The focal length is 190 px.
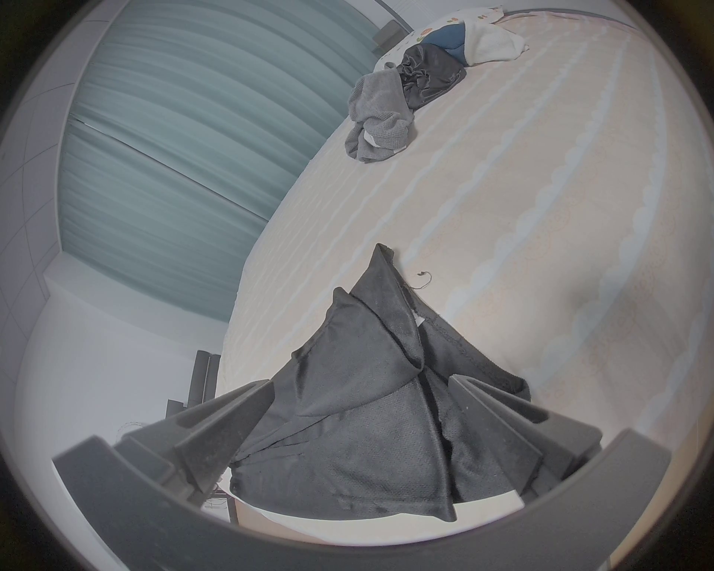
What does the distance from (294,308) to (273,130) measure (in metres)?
1.385

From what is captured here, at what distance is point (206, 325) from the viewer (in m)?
2.017

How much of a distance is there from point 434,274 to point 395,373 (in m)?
0.091

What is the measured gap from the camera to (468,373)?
0.366 feet

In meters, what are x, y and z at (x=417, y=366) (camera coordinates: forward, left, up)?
(0.132, -0.045, -0.059)

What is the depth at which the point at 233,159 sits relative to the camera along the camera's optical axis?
3.561 feet

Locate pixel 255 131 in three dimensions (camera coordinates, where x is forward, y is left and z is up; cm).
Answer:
(100.4, 69.8, 106.8)

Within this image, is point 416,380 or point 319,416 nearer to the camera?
point 416,380

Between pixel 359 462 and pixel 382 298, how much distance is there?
151 mm

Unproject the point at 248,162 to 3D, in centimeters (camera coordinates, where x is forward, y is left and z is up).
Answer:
(113.8, 78.2, 89.8)

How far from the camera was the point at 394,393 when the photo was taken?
139 mm

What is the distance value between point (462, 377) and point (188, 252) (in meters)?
2.147

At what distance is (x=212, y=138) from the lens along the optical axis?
3.061 ft

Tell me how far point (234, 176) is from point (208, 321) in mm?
1828

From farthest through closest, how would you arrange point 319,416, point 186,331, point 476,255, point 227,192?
point 186,331 > point 227,192 > point 319,416 > point 476,255

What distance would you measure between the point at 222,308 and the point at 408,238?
248.7cm

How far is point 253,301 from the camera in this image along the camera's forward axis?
2.085 ft

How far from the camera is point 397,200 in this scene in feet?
0.799

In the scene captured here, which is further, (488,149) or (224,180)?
(224,180)

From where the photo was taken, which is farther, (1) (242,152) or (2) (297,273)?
(1) (242,152)

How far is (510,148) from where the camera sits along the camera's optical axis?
0.137m

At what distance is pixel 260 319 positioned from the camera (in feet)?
1.638

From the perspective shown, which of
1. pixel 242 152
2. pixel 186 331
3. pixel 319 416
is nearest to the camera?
pixel 319 416
